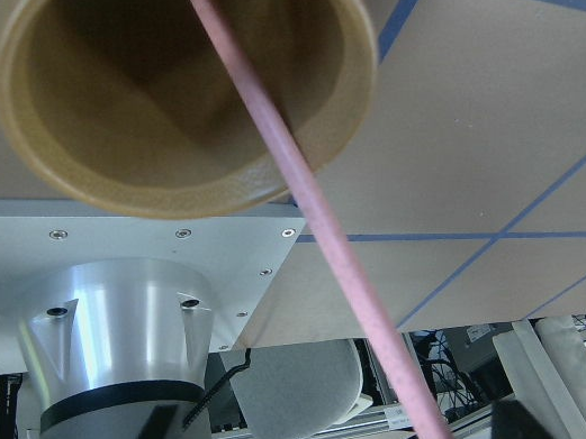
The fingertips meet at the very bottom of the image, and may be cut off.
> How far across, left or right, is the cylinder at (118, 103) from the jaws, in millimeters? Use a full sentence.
The side-to-side move that centers the gripper on the cylinder at (118, 103) is 64 mm left.
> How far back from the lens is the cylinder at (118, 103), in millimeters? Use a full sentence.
Relative to the camera, the cylinder at (118, 103) sits at a depth of 152 mm.
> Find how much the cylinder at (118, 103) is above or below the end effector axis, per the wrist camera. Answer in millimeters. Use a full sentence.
In tool coordinates, the vertical delta from the gripper's pointing axis to the cylinder at (118, 103) is 95 mm up.
